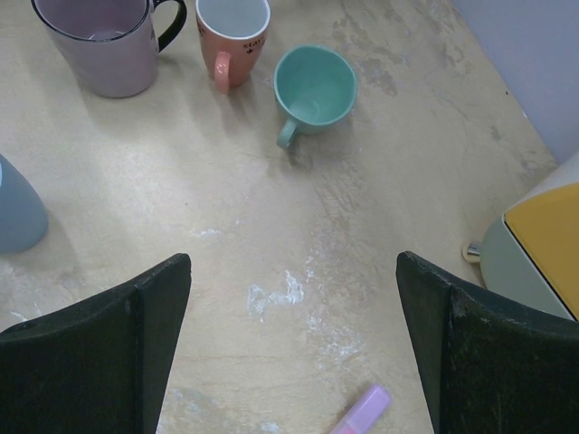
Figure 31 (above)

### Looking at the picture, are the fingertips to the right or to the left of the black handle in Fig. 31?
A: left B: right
B: right

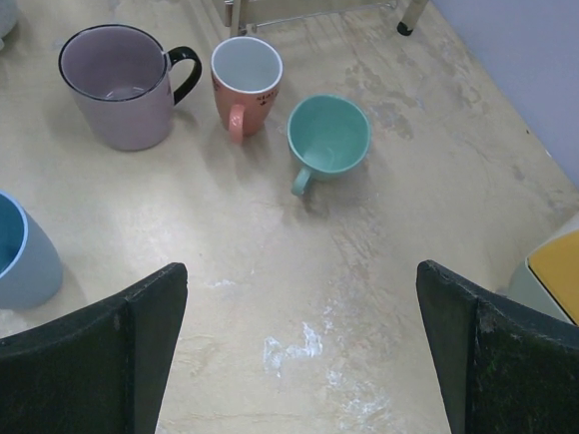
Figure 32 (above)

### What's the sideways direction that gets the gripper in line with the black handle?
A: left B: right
A: left

